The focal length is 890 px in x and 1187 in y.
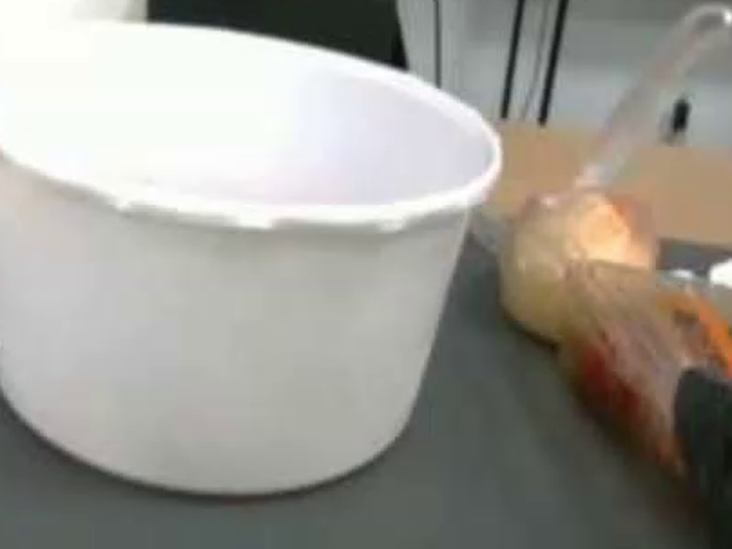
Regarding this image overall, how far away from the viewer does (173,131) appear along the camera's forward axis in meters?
0.474

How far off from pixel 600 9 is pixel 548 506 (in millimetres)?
2967

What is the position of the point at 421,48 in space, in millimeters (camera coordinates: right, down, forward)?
(174, -562, 3057)

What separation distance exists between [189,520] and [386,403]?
0.283 feet

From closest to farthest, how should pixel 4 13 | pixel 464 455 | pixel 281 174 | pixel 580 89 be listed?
pixel 464 455 → pixel 281 174 → pixel 4 13 → pixel 580 89

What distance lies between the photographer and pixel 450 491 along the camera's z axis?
357mm

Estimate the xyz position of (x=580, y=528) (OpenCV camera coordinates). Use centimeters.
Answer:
(8.3, 7.5, 35.0)

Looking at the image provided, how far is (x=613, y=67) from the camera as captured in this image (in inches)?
126.22

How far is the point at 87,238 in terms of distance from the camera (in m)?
0.274

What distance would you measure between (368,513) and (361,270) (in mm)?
78

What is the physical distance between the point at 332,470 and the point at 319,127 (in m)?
0.168

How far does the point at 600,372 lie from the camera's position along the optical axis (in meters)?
0.423

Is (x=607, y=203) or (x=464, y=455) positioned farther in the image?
(x=607, y=203)

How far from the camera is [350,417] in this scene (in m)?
0.333

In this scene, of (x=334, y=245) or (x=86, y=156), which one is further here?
(x=86, y=156)

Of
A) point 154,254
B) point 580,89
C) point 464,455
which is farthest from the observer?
point 580,89

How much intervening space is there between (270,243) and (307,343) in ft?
0.119

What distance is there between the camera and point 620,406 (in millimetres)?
411

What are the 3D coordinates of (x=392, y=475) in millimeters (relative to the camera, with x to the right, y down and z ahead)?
(10, 62, 360)

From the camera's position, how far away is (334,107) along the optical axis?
458 millimetres

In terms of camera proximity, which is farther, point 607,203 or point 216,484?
point 607,203

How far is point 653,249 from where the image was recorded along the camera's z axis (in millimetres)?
477
